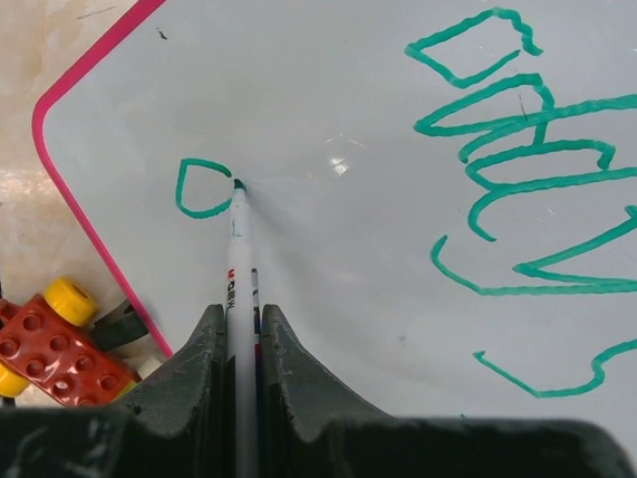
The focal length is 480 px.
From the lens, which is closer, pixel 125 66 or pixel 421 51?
pixel 421 51

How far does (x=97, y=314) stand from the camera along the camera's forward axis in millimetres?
246

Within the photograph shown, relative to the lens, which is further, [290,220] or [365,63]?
[290,220]

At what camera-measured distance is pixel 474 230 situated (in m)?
0.16

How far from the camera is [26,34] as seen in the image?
0.23 metres

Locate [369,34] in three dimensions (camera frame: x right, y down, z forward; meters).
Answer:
(0.015, -0.060, 0.145)

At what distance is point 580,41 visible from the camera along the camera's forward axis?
128 millimetres

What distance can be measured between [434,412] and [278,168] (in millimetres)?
114

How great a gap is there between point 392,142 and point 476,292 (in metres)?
0.06

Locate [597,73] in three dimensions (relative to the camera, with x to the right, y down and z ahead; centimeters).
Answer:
(6.9, -4.2, 13.0)

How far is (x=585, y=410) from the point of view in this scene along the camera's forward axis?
0.564ft

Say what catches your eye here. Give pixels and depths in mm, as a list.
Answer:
- marker [239,261]: 150 mm
- whiteboard [346,312]: 191 mm

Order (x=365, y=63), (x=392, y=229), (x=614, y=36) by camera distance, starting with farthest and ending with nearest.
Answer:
1. (x=392, y=229)
2. (x=365, y=63)
3. (x=614, y=36)

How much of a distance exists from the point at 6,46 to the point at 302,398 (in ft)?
0.81

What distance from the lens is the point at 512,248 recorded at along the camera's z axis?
157mm

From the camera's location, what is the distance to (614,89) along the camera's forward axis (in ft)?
0.43

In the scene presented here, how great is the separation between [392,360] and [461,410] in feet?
0.10

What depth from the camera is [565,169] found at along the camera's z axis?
14.2 centimetres
